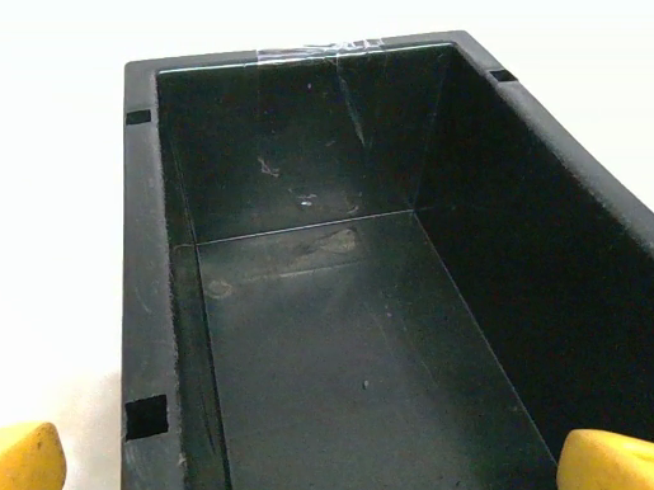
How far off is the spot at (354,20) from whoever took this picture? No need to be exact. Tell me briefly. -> 0.38 meters or so.
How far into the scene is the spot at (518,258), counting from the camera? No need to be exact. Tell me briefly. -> I'd estimate 0.16 meters.
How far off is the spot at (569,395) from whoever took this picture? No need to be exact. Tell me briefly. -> Its depth is about 0.15 meters.
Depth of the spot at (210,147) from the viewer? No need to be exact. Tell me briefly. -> Maybe 0.18 meters.
